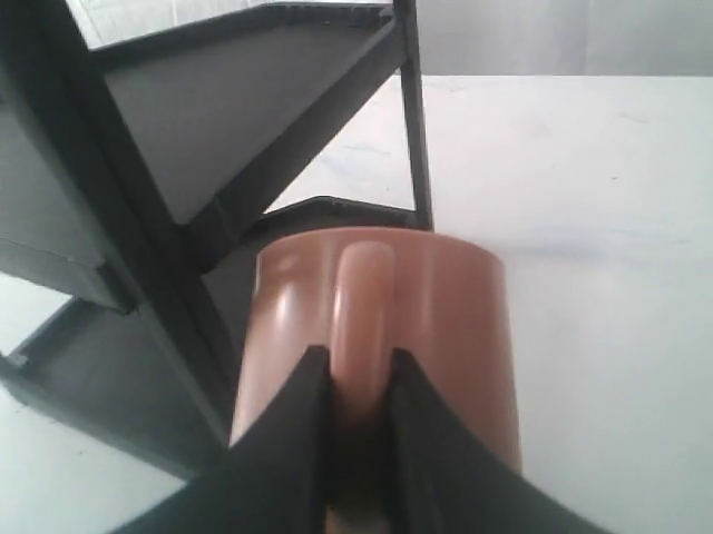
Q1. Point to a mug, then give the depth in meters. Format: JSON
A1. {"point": [447, 312], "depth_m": 0.12}

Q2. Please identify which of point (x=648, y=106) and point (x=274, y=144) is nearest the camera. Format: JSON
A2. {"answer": "point (x=274, y=144)"}

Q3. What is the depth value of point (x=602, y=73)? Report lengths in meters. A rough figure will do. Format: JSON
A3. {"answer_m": 0.65}

